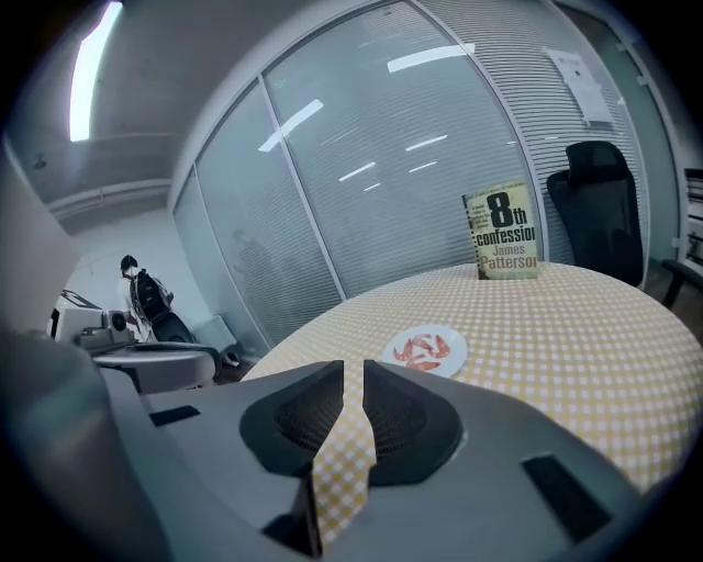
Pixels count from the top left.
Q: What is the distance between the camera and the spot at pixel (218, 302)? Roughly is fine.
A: About 167 cm
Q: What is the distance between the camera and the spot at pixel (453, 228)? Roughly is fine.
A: About 65 cm
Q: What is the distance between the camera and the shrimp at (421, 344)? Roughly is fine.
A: About 30 cm
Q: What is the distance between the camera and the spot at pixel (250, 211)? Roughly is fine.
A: About 101 cm
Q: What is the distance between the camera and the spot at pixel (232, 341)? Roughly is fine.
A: About 181 cm
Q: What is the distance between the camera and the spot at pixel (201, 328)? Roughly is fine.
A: About 152 cm
